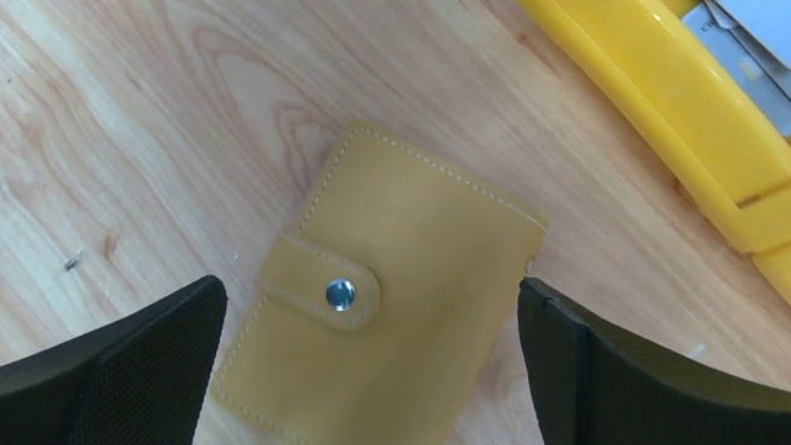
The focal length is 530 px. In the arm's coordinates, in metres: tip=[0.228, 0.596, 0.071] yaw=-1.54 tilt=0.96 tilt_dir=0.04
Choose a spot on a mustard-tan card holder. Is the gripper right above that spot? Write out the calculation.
Mustard-tan card holder: at (348, 371)
Where the gripper would land: (373, 287)
Offset right in the picture ≈ -0.009 m
Offset up in the picture ≈ -0.027 m
Picture right, in the arm's axes = (cos(yaw), sin(yaw)) = (cos(-1.54), sin(-1.54)) = (0.031, -1.000)
Picture up, in the arm's axes = (-sin(yaw), cos(yaw)) = (1.000, 0.031)
Move = offset right × picture right + offset up × picture up = -0.009 × (0.031, -1.000) + (-0.027) × (1.000, 0.031) = (-0.027, 0.008) m
Goal = tip + move = (0.228, 0.596) + (-0.027, 0.008) = (0.201, 0.604) m
Length of the move = √((-0.027)² + 0.008²) = 0.028 m
Lined up (within 0.02 m)? 0.028 ≥ 0.02, so no
